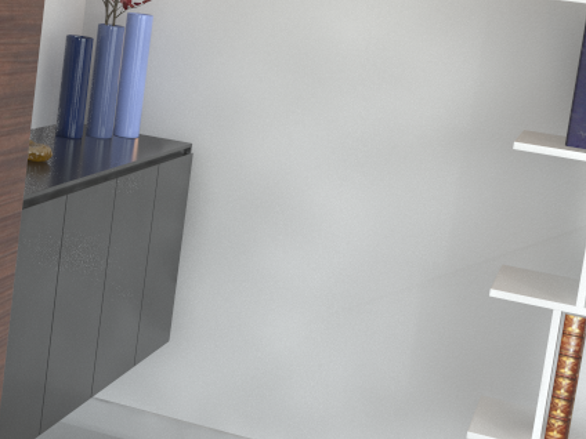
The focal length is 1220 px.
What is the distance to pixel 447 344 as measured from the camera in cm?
339

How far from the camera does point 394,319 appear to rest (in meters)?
3.41

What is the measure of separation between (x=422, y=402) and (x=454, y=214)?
524 mm

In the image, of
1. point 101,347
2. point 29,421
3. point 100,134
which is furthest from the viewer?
point 100,134

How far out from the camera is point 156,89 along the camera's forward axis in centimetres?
348

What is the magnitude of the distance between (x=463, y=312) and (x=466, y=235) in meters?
0.21

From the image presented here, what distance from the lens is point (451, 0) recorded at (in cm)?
323

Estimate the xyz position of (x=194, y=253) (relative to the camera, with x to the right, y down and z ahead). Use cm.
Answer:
(-28, 10, 353)

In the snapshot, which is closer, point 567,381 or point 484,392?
point 567,381

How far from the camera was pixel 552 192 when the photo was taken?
10.7 ft

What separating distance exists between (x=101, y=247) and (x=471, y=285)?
1.03 meters

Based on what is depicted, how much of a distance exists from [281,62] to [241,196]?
1.30 ft

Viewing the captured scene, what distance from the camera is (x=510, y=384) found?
3.36 m

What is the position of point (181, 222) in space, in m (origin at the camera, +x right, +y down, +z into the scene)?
(-0.32, 0.01, 3.47)

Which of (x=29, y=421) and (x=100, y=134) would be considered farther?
(x=100, y=134)

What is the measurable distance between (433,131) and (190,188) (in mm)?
708

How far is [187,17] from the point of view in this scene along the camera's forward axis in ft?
11.2

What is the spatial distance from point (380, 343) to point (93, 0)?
4.16 feet

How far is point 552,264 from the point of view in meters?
3.28

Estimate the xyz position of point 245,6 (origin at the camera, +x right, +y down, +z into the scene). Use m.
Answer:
(-0.13, -0.59, 3.37)

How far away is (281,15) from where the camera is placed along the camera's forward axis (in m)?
3.35

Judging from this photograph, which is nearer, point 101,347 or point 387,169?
point 101,347

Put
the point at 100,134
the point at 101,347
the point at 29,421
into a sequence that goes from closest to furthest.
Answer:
the point at 29,421, the point at 101,347, the point at 100,134
